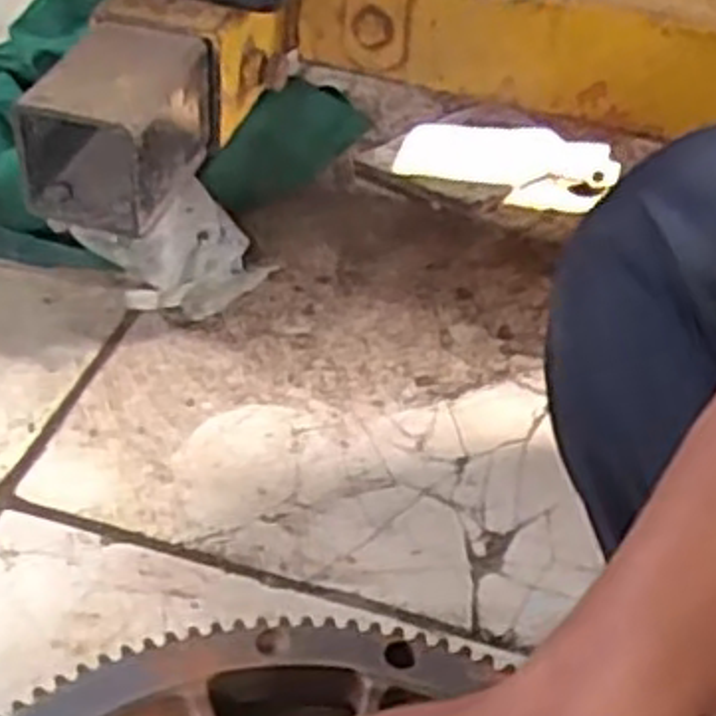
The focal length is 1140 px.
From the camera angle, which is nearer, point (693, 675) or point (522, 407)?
point (693, 675)

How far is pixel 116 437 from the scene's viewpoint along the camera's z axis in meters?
0.593

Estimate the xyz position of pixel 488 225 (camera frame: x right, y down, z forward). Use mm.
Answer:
(87, -88, 775)

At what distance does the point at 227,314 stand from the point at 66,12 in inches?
8.26

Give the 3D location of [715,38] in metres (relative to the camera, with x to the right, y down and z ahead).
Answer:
(0.185, -0.166, 0.616)

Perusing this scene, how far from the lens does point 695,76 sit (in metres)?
0.643

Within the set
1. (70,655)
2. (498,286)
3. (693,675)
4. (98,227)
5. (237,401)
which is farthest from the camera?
(498,286)

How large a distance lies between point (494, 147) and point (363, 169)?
0.102 m

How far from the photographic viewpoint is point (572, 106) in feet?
2.259

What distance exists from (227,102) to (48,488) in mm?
232

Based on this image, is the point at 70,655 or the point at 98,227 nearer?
the point at 70,655

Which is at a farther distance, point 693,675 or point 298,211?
point 298,211

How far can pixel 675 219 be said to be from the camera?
16.77 inches

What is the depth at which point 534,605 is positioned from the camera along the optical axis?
0.529 meters

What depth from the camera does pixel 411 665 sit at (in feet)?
1.441

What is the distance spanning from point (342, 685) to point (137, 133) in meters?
0.264

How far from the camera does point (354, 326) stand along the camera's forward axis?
67.9cm

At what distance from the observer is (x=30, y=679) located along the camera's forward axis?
0.476 metres

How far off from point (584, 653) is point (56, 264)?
1.575ft

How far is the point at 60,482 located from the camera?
1.855 ft

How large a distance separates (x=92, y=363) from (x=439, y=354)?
7.85 inches

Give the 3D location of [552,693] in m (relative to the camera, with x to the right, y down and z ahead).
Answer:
(0.051, 0.088, 0.301)

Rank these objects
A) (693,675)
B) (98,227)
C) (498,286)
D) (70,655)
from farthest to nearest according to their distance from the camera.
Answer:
(498,286) → (98,227) → (70,655) → (693,675)
